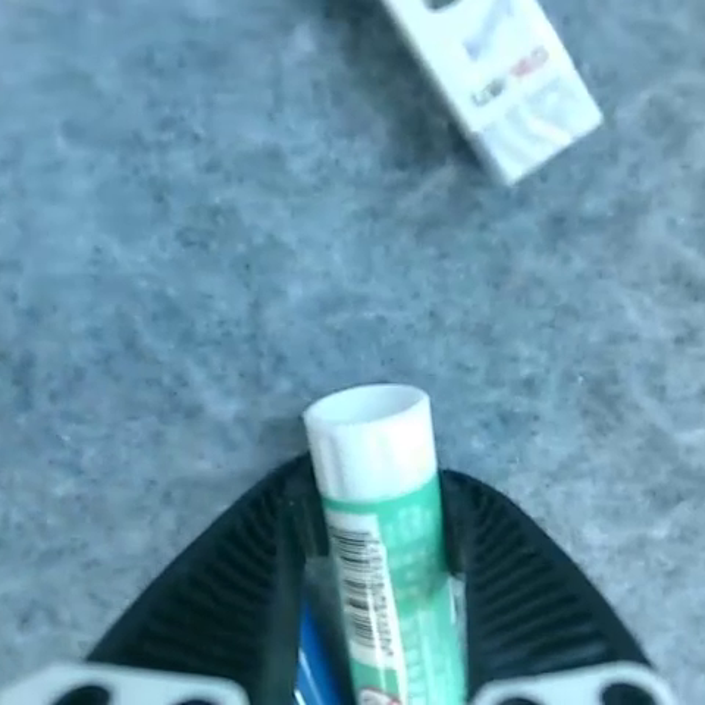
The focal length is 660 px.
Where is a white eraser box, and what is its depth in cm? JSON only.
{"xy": [495, 66], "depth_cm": 8.5}
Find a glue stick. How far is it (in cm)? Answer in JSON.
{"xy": [378, 545], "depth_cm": 10.4}
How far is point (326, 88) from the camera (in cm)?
10.0
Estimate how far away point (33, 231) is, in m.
0.104
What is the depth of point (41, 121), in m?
0.100
